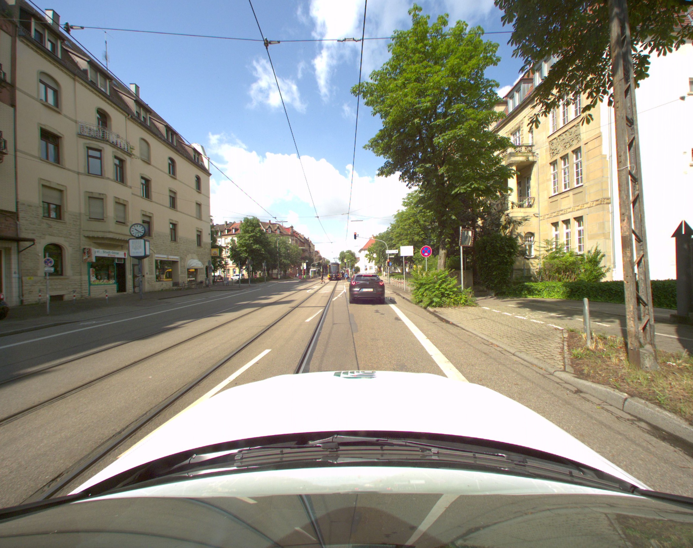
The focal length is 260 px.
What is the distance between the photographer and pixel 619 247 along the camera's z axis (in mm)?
3657

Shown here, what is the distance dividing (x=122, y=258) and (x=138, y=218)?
13.2 ft

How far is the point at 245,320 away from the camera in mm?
8827

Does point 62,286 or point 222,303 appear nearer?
point 222,303

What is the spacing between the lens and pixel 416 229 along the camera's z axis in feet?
122

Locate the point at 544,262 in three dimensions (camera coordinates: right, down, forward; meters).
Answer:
(11.34, -0.59, 15.23)

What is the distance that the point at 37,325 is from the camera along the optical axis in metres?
9.40

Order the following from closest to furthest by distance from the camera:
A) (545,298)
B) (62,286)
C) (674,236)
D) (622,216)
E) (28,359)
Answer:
1. (622,216)
2. (28,359)
3. (545,298)
4. (674,236)
5. (62,286)

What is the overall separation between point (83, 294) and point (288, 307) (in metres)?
16.5

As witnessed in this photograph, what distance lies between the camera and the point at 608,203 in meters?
14.0

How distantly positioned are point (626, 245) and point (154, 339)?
939cm

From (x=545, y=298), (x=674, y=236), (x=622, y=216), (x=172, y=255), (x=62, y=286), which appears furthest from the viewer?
(x=172, y=255)

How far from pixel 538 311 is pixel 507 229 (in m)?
12.1

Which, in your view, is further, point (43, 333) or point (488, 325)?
point (43, 333)

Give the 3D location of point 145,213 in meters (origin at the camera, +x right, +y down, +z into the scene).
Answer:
(-18.84, -5.28, 23.79)

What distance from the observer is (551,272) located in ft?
50.4

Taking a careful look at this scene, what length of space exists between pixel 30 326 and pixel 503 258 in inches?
783

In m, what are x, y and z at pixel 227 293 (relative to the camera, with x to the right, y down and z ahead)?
(-12.11, 2.02, 25.34)

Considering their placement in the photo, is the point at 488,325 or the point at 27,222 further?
the point at 27,222

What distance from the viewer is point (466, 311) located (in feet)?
32.2

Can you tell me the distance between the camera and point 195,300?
19222 mm

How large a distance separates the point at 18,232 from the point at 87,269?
13.9ft

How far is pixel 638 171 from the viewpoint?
3.59m
